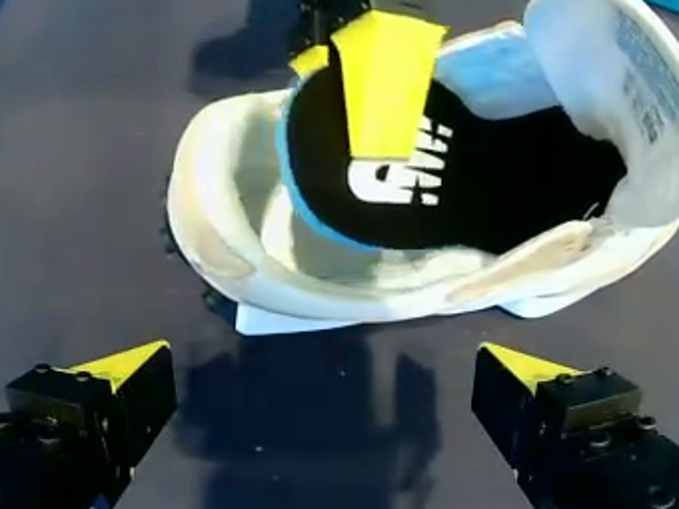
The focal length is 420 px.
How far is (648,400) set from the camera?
0.22 metres

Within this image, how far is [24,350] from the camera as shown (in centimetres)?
19.8

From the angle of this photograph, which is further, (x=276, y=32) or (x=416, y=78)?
(x=276, y=32)

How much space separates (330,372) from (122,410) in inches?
5.57

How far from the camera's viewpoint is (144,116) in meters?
0.22

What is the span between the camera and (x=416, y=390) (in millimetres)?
211

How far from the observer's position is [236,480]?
198mm

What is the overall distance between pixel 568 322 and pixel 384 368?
0.11 m

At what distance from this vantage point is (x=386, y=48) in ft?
0.32

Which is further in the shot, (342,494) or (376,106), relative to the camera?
(342,494)

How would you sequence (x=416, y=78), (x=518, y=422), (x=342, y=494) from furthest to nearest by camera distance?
(x=342, y=494) → (x=416, y=78) → (x=518, y=422)

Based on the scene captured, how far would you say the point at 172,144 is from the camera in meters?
0.22

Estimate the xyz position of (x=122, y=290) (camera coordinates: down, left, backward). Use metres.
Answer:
(0.023, 0.117, -0.208)

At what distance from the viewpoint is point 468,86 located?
13.6 cm

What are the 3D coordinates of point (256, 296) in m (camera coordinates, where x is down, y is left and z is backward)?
(0.013, 0.025, -0.125)

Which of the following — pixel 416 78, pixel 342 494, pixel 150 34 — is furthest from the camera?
pixel 150 34

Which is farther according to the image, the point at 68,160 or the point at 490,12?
the point at 490,12

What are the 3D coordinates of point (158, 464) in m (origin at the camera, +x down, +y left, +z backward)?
(0.119, 0.097, -0.196)

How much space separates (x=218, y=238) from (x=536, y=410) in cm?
8.6

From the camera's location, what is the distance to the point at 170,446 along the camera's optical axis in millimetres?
198

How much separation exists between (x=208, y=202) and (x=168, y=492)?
18.4 cm

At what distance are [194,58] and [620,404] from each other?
266 mm

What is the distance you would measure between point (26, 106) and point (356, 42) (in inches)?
9.99
